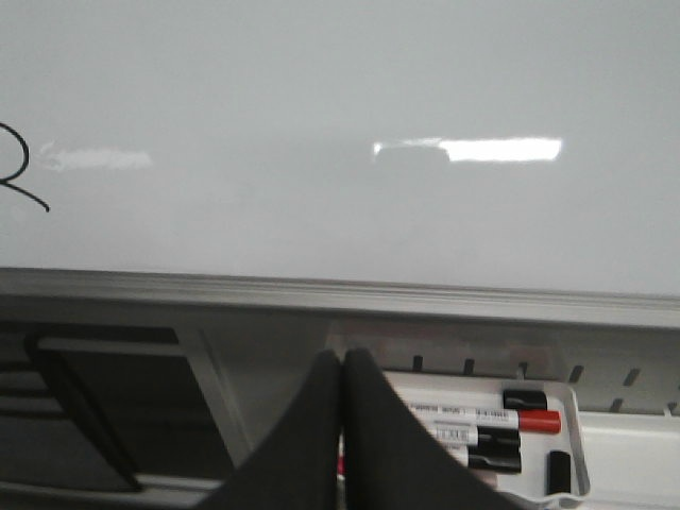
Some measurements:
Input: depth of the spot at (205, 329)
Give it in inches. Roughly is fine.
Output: roughly 16 inches
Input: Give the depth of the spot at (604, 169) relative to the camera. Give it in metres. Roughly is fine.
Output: roughly 0.28 metres
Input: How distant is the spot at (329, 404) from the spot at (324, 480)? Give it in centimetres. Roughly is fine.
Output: roughly 2 centimetres
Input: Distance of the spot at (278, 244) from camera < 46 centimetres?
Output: yep
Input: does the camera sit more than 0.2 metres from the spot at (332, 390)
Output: nope
